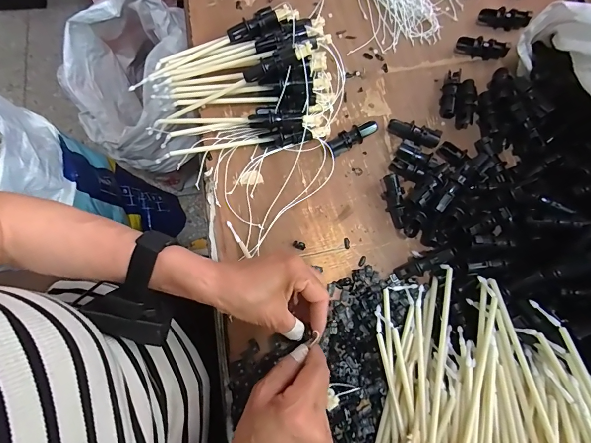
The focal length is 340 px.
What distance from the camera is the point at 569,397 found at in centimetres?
29.7

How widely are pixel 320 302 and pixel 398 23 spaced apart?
410mm

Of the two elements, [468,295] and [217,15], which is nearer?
[468,295]

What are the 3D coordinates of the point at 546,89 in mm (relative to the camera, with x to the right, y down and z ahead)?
(308, -162, 419)

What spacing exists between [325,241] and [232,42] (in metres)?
0.286

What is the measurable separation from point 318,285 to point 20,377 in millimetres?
211

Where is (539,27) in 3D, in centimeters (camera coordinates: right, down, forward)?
(28.9, -23.0, 40.5)

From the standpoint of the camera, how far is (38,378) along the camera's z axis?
192mm

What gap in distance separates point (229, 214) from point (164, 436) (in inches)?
9.25

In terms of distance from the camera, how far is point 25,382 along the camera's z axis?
0.184m

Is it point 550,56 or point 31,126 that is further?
point 31,126

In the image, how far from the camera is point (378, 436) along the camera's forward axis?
36.0 cm

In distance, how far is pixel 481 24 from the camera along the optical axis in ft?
1.606

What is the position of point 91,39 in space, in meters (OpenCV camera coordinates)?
(-0.412, -0.367, 0.690)

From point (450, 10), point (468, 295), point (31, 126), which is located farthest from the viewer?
point (31, 126)

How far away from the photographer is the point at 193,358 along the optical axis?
37.9 centimetres

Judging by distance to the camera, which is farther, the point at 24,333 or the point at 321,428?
the point at 321,428

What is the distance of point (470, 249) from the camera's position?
38.2 centimetres

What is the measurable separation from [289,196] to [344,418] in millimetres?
257

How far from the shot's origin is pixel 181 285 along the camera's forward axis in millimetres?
289

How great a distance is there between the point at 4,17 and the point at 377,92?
4.915ft

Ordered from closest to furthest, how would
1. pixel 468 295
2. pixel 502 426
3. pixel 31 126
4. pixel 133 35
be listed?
1. pixel 502 426
2. pixel 468 295
3. pixel 31 126
4. pixel 133 35

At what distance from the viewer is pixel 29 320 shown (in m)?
0.208
